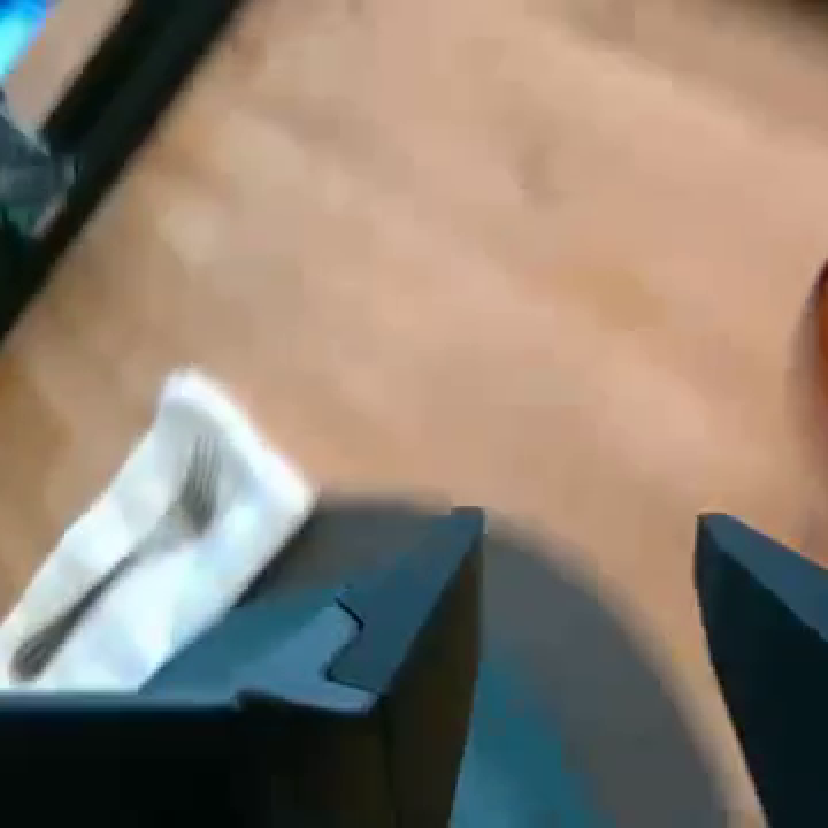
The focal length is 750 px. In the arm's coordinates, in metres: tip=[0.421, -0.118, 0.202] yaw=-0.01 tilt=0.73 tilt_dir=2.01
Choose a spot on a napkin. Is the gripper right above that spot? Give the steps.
Napkin: at (175, 592)
Going straight down, the gripper lands at: (747, 603)
Offset right in the image: about -0.290 m
Offset up in the image: about 0.009 m
Image right, in the arm's axes = (cos(yaw), sin(yaw)) = (cos(-0.01), sin(-0.01)) = (1.000, -0.010)
Image up, in the arm's axes = (-sin(yaw), cos(yaw)) = (0.010, 1.000)
Move = offset right * image right + offset up * image up = -0.290 * (1.000, -0.010) + 0.009 * (0.010, 1.000) = (-0.290, 0.012) m
New position = tip + move = (0.421, -0.118) + (-0.290, 0.012) = (0.131, -0.106) m
Length of the move = sqrt((-0.290)^2 + 0.012^2) = 0.290 m
Lined up (within 0.02 m)? 0.290 >= 0.02, so no
